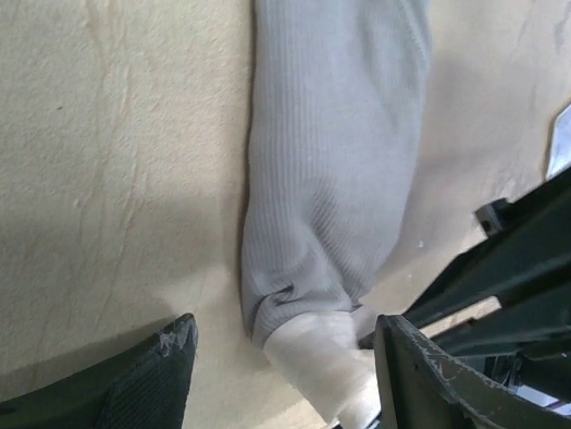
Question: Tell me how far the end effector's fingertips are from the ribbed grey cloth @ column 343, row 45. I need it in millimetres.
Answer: 98 millimetres

